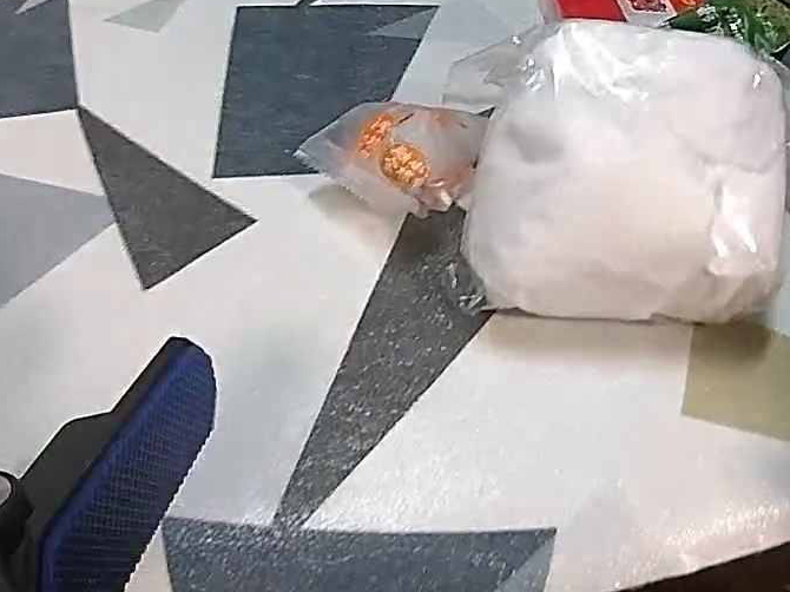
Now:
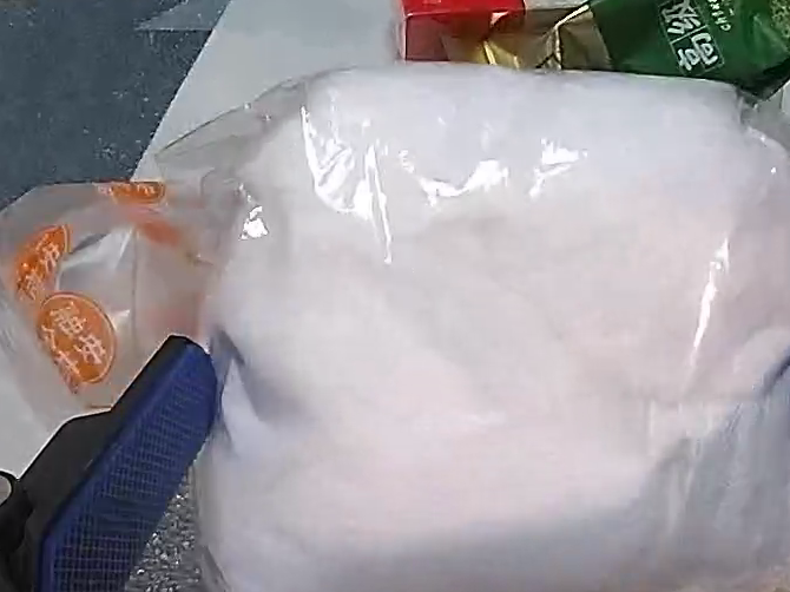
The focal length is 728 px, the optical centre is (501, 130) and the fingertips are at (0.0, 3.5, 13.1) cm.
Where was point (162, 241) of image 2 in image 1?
[444, 122]
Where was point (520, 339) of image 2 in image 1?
[652, 126]
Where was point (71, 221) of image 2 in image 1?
[390, 108]
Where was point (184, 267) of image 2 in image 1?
[458, 134]
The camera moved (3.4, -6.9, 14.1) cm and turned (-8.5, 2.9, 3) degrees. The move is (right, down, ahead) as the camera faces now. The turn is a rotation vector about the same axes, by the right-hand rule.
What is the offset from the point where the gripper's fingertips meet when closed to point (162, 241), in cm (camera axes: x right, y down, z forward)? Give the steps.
Same point in image 1: (444, 122)
Lens distortion: too large to triangulate
Estimated depth ≈ 14.0 cm
Right of the camera ≈ -7.1 cm
Down from the camera ≈ 2.3 cm
Offset = (right, down, depth) - fingertips = (-7.1, 2.3, 14.0) - (0.0, 3.5, 13.1) = (-7.1, -1.2, 0.9) cm
Would the fingertips close on that exact spot? no
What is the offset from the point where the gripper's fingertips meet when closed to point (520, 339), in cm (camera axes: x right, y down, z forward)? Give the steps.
Same point in image 1: (652, 126)
Lens distortion: small
With the camera's turn undone = (652, 126) rotated by (8.5, -2.9, -3) degrees = (612, 11)
Disparity in y = 11 - 339 = -328 px
Pixels from centre = 11 - 130 = -119 px
Depth = (focal length * move down - pixels from centre * move ahead) / disparity = (728 * (-6.9) - (-119) * 14.1) / (-328) = (-5023.2 - (-1677.9)) / (-328) = -3345.3 / (-328) = 10.2 cm
Right of the camera = (x - centre x) * depth / focal length = (520 - 501) * 10.2 / 728 = 0.3 cm
Down from the camera = (y - centre y) * depth / focal length = (339 - 130) * 10.2 / 728 = 2.9 cm
Offset = (right, down, depth) - fingertips = (0.3, 2.9, 10.2) - (0.0, 3.5, 13.1) = (0.3, -0.6, -2.9) cm
Would the fingertips close on that exact spot? maybe
